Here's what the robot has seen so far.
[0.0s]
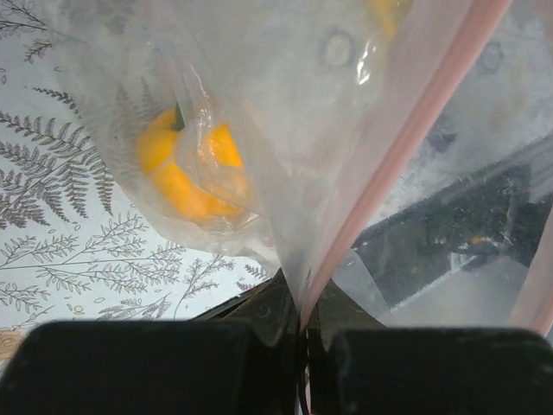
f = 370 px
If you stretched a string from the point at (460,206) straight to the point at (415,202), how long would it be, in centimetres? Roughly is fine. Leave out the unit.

8

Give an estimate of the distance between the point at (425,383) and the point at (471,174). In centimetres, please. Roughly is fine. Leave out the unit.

51

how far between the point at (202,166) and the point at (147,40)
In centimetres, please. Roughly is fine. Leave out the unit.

10

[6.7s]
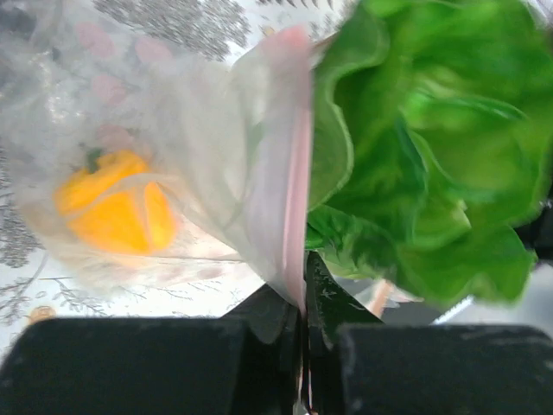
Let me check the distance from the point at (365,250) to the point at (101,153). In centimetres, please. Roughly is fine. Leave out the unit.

27

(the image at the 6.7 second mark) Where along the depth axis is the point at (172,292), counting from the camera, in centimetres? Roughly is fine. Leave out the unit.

37

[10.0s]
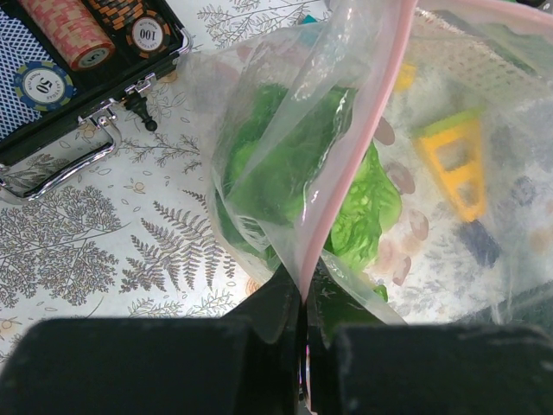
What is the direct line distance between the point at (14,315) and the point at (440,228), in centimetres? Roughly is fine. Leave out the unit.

45

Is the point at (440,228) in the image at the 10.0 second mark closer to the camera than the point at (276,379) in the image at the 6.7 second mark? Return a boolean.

false

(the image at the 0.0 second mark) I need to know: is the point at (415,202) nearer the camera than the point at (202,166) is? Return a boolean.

false

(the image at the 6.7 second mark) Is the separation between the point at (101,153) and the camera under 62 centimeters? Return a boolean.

true

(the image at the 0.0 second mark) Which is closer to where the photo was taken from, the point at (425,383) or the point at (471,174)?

point at (425,383)

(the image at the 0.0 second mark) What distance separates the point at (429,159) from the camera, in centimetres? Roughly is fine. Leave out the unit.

43

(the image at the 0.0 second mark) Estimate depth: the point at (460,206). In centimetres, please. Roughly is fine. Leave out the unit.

48

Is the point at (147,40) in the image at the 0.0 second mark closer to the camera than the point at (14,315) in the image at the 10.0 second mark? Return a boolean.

true

